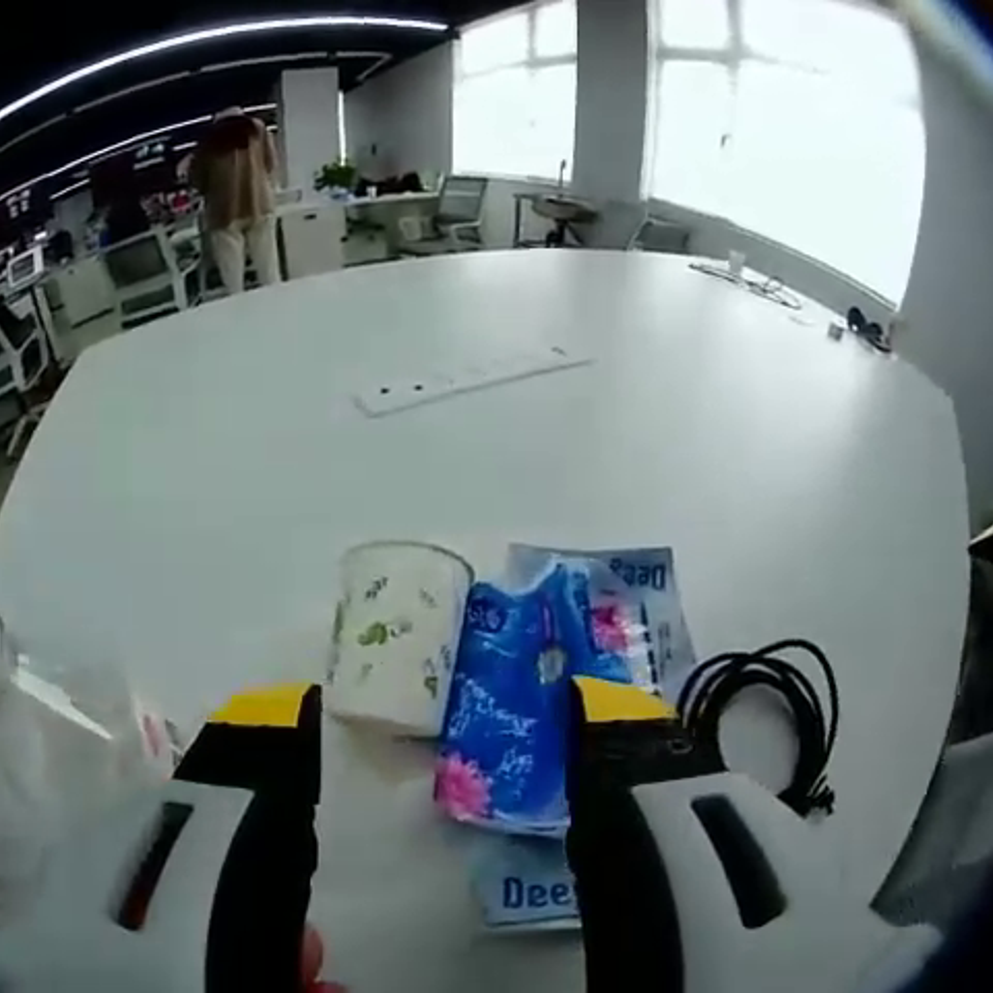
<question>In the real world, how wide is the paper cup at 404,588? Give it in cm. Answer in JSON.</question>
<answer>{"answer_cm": 5.3}</answer>
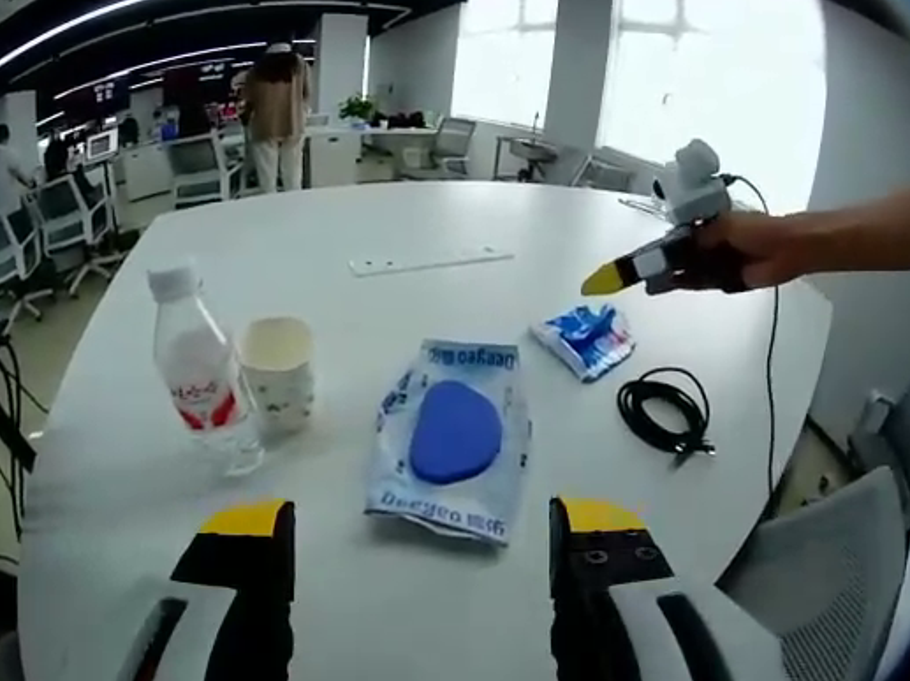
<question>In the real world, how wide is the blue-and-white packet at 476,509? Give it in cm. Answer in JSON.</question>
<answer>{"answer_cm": 12.9}</answer>
